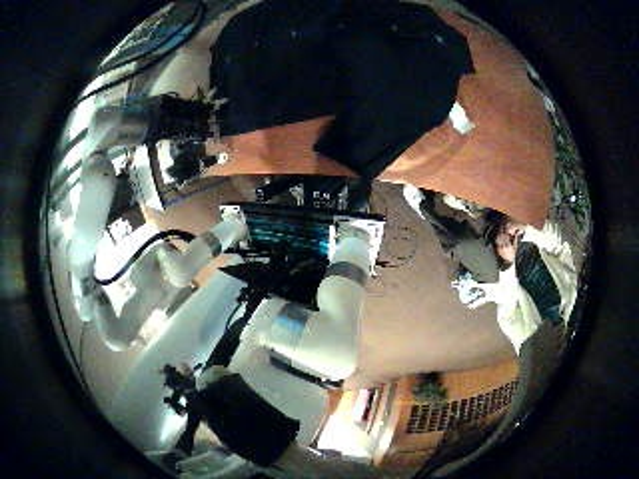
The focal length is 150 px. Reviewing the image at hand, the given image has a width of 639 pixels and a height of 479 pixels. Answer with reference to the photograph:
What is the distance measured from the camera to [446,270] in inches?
40.38

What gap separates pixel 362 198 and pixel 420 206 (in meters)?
0.37

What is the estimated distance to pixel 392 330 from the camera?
5.566 ft

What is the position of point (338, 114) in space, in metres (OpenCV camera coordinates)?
(0.043, -0.216, 0.221)

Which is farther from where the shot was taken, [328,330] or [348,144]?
[348,144]

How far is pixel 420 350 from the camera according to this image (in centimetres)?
174.5

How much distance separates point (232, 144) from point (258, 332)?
1.419 feet

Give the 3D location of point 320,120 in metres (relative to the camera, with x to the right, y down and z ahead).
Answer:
(0.012, -0.219, 0.242)

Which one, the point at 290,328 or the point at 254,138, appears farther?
the point at 254,138

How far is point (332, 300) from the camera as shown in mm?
233

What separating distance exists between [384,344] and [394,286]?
145.4 cm

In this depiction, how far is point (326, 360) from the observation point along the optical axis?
156 mm

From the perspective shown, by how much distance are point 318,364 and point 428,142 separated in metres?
0.38

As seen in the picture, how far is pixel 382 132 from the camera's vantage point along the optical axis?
0.21 meters

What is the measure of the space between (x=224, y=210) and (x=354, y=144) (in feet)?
1.74

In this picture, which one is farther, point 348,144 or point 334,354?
point 348,144

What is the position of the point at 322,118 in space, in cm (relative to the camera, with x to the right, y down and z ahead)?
(1.5, -22.1, 23.9)

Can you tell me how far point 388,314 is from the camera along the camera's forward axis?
1.56m

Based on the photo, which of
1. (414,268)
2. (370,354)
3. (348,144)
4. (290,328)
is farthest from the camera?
(370,354)

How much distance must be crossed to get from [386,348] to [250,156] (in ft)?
9.91

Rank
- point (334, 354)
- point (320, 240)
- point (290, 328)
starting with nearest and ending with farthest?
point (334, 354) < point (290, 328) < point (320, 240)

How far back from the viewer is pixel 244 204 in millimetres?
511

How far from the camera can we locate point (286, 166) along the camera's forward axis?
31.9cm
